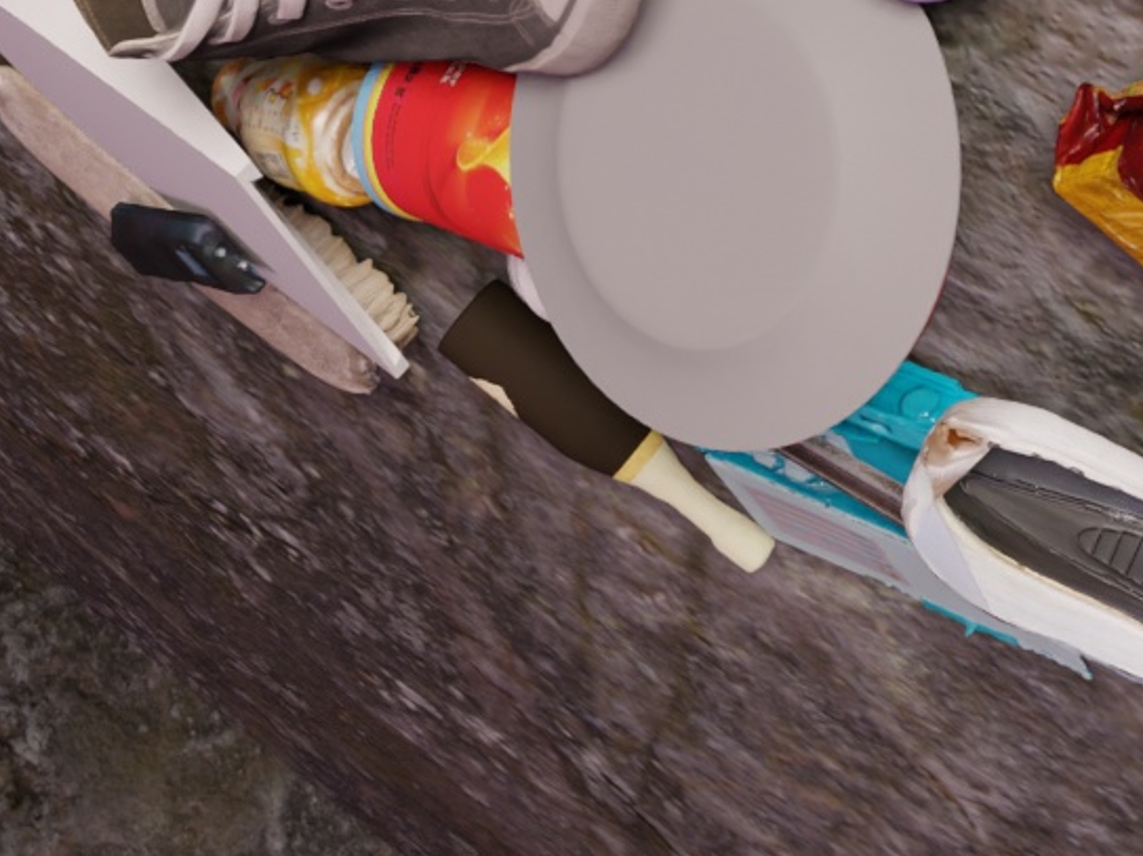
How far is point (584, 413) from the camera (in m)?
0.896
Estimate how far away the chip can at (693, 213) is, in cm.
68.0
